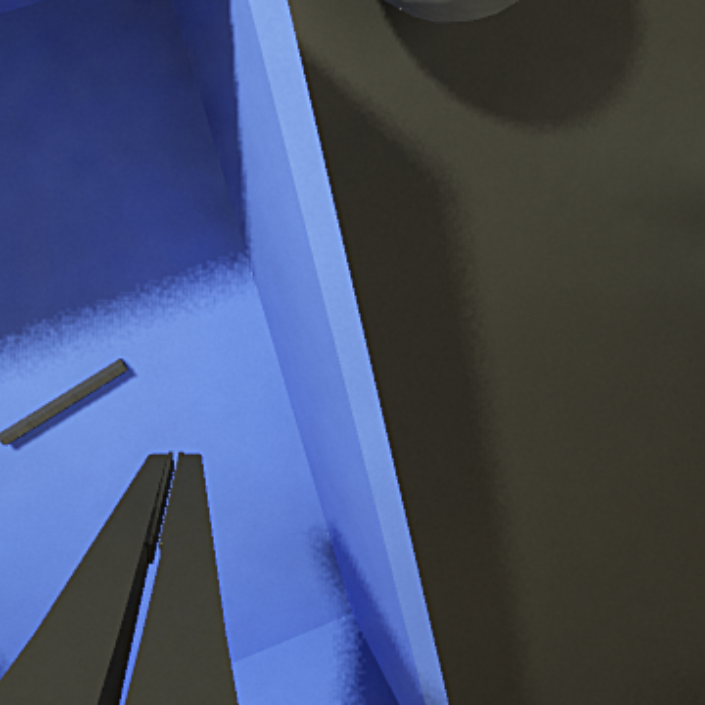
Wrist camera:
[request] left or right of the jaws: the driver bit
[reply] left
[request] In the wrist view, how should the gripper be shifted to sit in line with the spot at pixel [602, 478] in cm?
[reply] right 15.5 and down 7.4
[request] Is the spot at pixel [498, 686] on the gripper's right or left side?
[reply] right
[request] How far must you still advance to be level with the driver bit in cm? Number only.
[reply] 5.6
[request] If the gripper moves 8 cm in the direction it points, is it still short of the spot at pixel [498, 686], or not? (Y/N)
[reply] Y.
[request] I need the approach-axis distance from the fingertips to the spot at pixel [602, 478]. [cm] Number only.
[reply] 11.3
